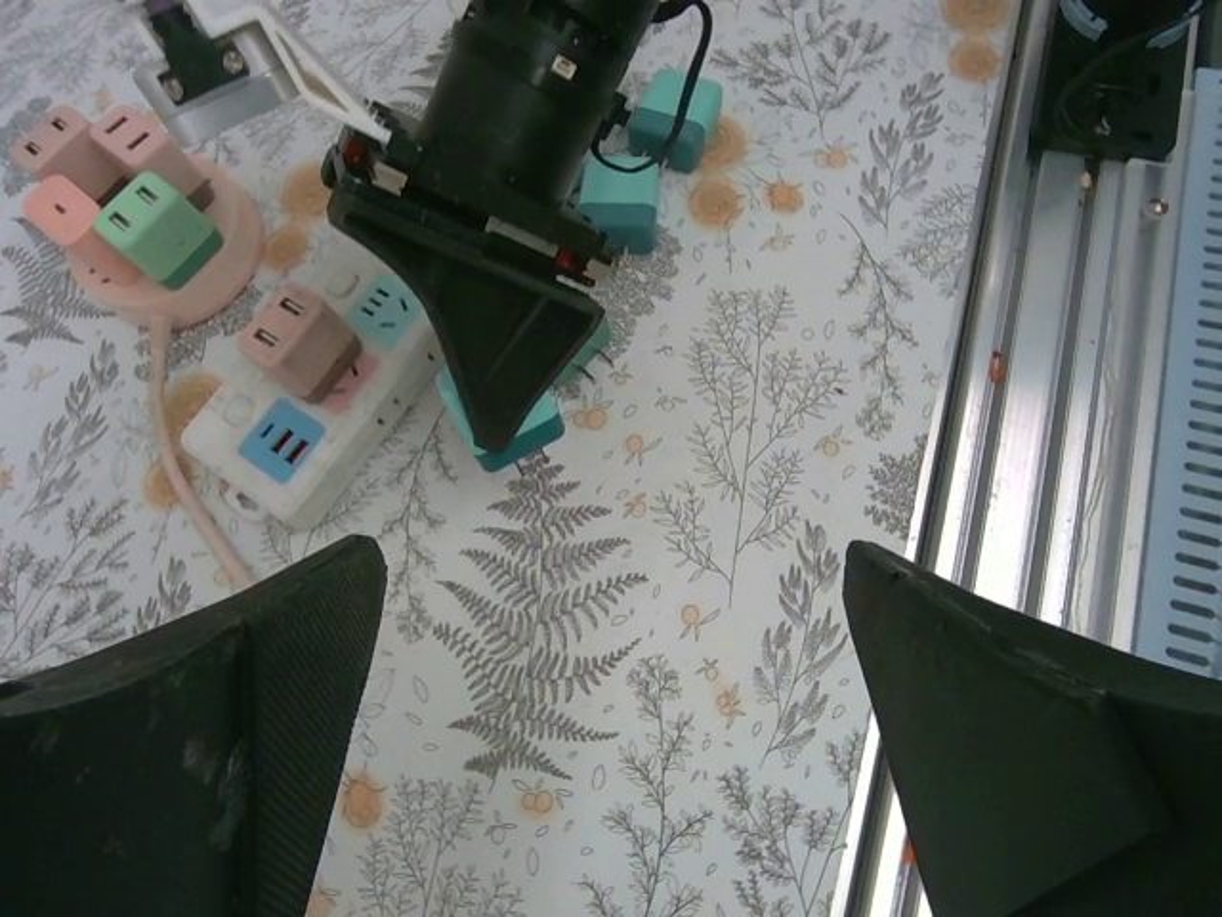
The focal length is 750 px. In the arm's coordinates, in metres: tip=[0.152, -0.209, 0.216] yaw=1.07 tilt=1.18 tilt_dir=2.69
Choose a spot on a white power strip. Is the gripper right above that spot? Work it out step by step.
White power strip: at (287, 453)
Spot straight below the gripper: (664, 637)
Gap right in the image ≈ -0.181 m
Gap up in the image ≈ 0.085 m
Image right, in the arm's axes = (cos(yaw), sin(yaw)) = (cos(1.07), sin(1.07)) = (0.480, 0.877)
Image up, in the arm's axes = (-sin(yaw), cos(yaw)) = (-0.877, 0.480)
Move = gap right * image right + gap up * image up = -0.181 * (0.480, 0.877) + 0.085 * (-0.877, 0.480) = (-0.161, -0.118) m
New position = tip + move = (0.152, -0.209) + (-0.161, -0.118) = (-0.009, -0.327) m
Distance to move = sqrt((-0.161)^2 + (-0.118)^2) = 0.200 m
Lined up (within 0.02 m)? 0.200 >= 0.02, so no
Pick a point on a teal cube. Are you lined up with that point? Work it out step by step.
Teal cube: at (617, 201)
Spot straight below the gripper: (664, 637)
Gap right in the image ≈ -0.019 m
Gap up in the image ≈ 0.221 m
Image right, in the arm's axes = (cos(yaw), sin(yaw)) = (cos(1.07), sin(1.07)) = (0.480, 0.877)
Image up, in the arm's axes = (-sin(yaw), cos(yaw)) = (-0.877, 0.480)
Move = gap right * image right + gap up * image up = -0.019 * (0.480, 0.877) + 0.221 * (-0.877, 0.480) = (-0.203, 0.089) m
New position = tip + move = (0.152, -0.209) + (-0.203, 0.089) = (-0.051, -0.120) m
Distance to move = sqrt((-0.203)^2 + 0.089^2) = 0.222 m
Lined up (within 0.02 m)? 0.222 >= 0.02, so no
